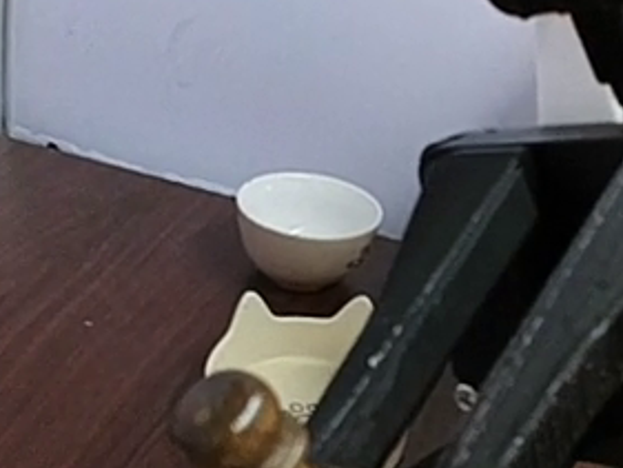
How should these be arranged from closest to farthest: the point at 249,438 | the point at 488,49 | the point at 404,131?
the point at 249,438 → the point at 488,49 → the point at 404,131

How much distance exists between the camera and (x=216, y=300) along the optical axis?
57.2 cm

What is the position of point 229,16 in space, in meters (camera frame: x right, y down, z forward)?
(-0.088, -0.216, 0.734)

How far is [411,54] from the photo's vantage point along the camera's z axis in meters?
0.688

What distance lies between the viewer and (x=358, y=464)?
0.291ft

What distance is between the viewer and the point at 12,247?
60.2cm

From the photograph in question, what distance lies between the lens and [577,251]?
95 mm

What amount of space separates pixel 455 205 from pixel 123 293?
0.476 metres

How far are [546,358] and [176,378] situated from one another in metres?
0.425

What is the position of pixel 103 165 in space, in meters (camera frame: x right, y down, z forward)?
(-0.220, -0.070, 0.765)

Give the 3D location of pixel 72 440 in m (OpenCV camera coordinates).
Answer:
(-0.145, 0.119, 0.420)

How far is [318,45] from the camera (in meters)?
0.715

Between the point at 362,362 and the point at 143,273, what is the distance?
514mm

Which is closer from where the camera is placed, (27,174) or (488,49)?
(488,49)

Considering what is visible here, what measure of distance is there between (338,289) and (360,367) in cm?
51.0

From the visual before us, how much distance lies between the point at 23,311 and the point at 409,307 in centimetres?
48.0

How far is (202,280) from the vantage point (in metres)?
0.594

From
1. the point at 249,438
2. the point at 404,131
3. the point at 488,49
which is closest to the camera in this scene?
the point at 249,438

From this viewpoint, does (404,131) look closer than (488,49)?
No

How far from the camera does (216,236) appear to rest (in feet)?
2.177

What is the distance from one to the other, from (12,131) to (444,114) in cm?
53.7

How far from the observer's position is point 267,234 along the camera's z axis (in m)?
0.553
